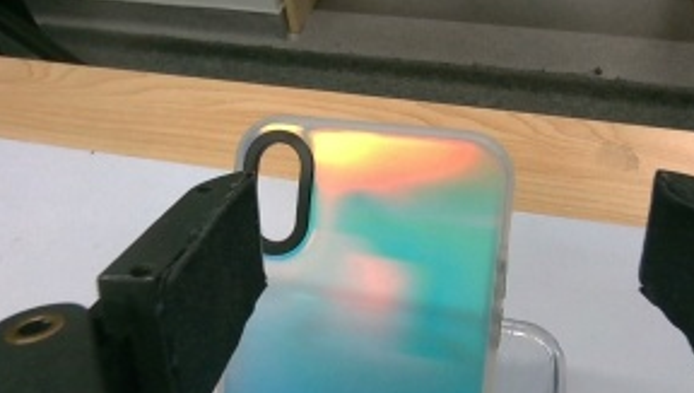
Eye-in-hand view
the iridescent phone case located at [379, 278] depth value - 135 millimetres.
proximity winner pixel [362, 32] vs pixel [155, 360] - Pixel [155, 360].
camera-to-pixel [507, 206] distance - 128 millimetres.
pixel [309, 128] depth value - 137 millimetres.
